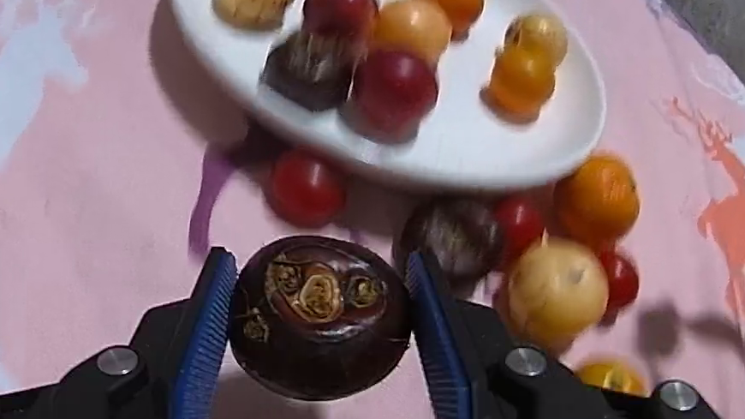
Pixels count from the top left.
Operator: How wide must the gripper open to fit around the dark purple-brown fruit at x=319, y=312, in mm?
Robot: 39
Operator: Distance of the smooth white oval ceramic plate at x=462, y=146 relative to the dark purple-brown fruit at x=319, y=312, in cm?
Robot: 16.8
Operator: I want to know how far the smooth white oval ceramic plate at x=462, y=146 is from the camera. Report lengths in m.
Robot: 0.253
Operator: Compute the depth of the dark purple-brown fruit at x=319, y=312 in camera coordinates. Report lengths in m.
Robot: 0.104
